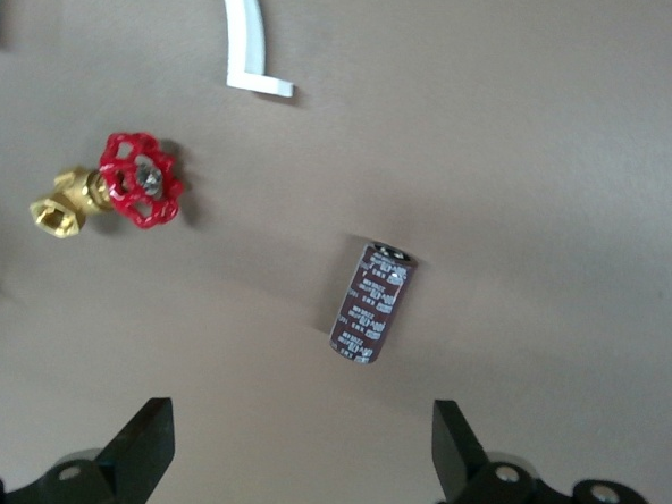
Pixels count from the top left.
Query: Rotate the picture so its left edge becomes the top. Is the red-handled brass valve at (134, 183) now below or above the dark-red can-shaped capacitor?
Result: Above.
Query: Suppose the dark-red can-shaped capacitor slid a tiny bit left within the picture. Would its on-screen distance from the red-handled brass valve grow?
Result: No.
